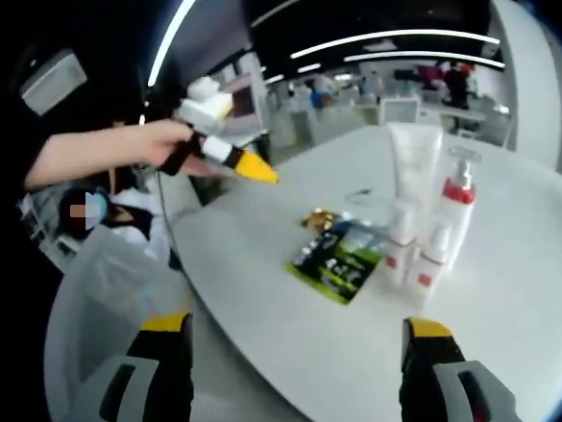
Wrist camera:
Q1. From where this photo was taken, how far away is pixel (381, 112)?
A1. approximately 146.2 centimeters

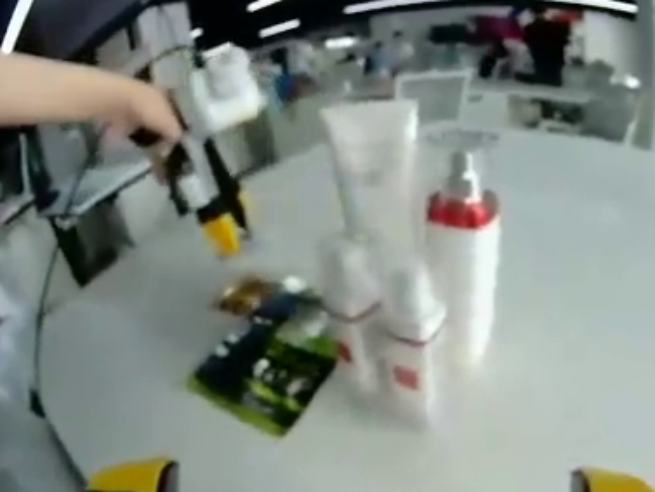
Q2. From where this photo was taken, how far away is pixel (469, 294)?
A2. approximately 21.0 centimeters

